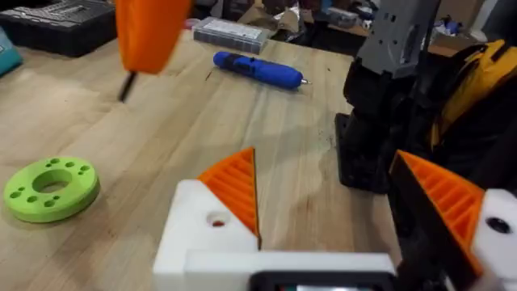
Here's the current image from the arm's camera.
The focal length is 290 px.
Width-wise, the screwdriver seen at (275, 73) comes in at 4 cm.
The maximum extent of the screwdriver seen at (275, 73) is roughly 23 cm.
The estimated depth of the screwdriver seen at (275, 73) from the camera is 63 cm.
